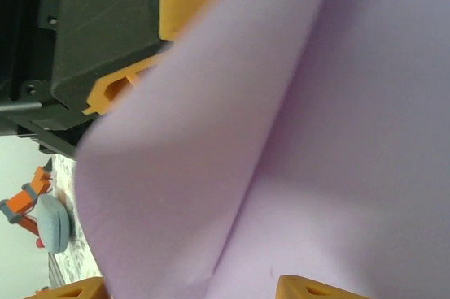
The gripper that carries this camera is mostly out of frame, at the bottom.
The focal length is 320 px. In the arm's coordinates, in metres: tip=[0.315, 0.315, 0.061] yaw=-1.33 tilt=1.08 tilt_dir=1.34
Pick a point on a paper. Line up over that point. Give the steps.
Paper: pixel (346, 209)
Going straight down, the gripper lands at: (302, 265)
Offset right in the image ≈ 0.017 m
Offset up in the image ≈ 0.024 m
Image right, in the arm's axes = (cos(yaw), sin(yaw)) = (cos(-1.33), sin(-1.33)) = (0.238, -0.971)
Image up, in the arm's axes = (-sin(yaw), cos(yaw)) = (0.971, 0.238)
Move = offset right * image right + offset up * image up = 0.017 * (0.238, -0.971) + 0.024 * (0.971, 0.238) = (0.027, -0.011) m
New position = tip + move = (0.315, 0.315) + (0.027, -0.011) = (0.342, 0.304) m
Length of the move = sqrt(0.027^2 + (-0.011)^2) = 0.029 m
Lined up already (within 0.02 m)? 0.029 >= 0.02, so no
